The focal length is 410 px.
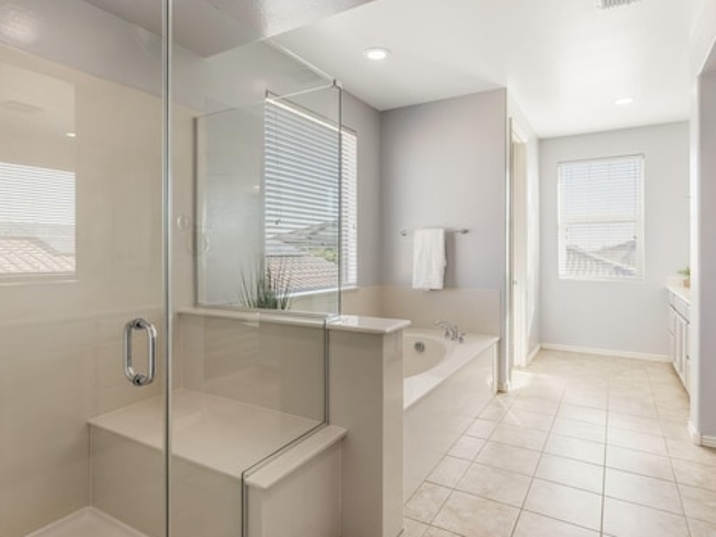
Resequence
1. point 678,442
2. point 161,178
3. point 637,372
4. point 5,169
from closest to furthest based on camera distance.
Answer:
point 5,169 → point 161,178 → point 678,442 → point 637,372

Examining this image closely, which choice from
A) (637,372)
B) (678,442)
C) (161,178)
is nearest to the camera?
(161,178)

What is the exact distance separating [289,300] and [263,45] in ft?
4.41

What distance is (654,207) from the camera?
4.63m

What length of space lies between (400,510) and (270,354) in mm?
931

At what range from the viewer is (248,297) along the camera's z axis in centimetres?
211

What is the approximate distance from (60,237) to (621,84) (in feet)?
13.8

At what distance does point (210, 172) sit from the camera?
2.19 metres

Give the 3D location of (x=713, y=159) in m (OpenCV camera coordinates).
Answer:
(2.21, -0.68, 2.49)

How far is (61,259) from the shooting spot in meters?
1.99

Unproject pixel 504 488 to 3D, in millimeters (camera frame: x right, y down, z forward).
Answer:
(791, 1188, 2226)

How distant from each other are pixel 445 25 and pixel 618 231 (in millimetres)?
3590

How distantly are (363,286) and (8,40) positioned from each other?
9.72 feet

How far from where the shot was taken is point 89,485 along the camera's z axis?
2.03 m

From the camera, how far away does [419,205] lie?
13.3 feet

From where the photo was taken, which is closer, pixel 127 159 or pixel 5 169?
pixel 5 169

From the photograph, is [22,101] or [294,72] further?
[294,72]

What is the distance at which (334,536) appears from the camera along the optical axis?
184cm

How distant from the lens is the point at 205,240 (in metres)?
2.19

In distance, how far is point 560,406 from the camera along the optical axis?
3351mm

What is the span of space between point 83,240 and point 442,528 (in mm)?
2188

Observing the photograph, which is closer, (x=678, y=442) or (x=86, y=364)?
(x=86, y=364)

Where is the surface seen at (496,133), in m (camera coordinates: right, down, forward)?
(1.24, -1.20, 3.62)
